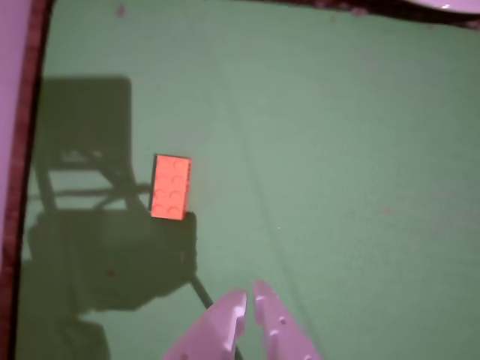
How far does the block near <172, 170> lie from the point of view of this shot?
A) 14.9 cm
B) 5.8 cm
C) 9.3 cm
A

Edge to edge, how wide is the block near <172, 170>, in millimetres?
20 mm.

